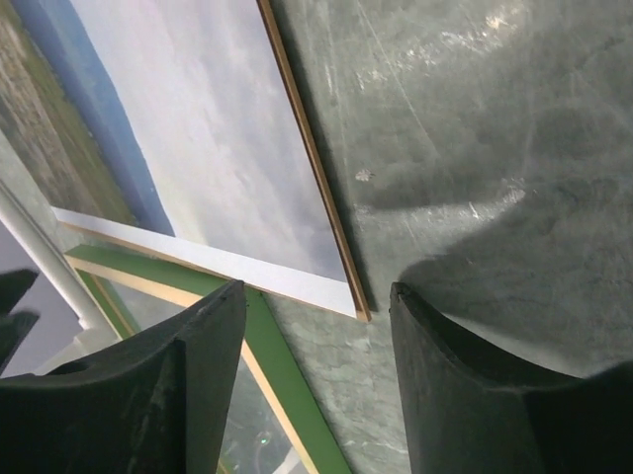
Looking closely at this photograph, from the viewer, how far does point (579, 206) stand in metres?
0.093

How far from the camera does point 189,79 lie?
162 mm

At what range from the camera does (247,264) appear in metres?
0.210

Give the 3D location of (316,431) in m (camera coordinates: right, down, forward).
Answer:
(0.000, 0.117, 0.258)

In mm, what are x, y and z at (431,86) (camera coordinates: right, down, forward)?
(28, -36, 101)

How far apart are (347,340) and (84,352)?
488 millimetres

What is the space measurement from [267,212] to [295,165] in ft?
0.109

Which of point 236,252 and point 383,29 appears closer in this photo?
point 383,29

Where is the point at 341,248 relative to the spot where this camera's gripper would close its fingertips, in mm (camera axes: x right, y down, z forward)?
(9, -14, 4)

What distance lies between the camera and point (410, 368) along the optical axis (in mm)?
109

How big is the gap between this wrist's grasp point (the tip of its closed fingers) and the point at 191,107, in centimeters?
8.8

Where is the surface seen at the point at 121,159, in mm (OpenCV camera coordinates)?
(-112, -44, 249)

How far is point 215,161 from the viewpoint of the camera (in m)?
0.181

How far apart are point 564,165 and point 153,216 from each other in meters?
0.228

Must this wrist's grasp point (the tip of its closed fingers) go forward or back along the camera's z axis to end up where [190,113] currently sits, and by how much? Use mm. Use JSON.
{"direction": "forward", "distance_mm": 25}

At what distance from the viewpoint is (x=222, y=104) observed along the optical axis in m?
0.157

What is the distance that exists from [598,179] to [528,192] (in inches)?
0.59

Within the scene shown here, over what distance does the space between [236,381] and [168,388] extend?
0.926 ft

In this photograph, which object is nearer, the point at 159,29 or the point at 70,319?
the point at 159,29

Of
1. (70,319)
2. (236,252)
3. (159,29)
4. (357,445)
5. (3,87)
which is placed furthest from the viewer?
(70,319)

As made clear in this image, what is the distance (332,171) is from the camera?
140 millimetres

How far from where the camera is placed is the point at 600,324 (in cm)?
10.4

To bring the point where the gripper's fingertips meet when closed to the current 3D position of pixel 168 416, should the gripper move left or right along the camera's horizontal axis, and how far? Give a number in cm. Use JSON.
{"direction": "left", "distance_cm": 2.8}

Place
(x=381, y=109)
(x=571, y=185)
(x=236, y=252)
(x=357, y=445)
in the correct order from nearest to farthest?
(x=571, y=185), (x=381, y=109), (x=236, y=252), (x=357, y=445)

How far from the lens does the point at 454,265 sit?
0.416 feet

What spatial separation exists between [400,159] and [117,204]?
0.237 m
